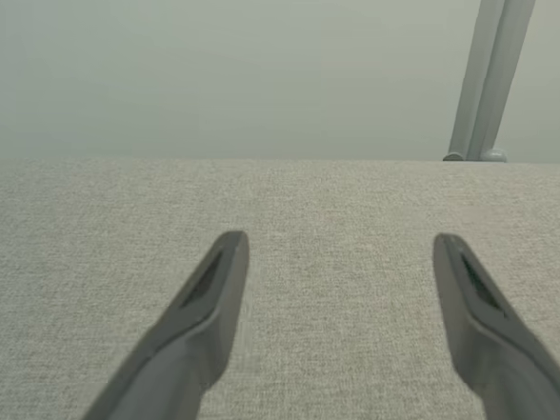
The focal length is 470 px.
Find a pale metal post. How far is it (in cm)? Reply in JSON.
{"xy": [501, 29], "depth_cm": 61.1}
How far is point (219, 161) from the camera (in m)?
0.38
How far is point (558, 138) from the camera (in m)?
0.70
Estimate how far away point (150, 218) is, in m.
0.29
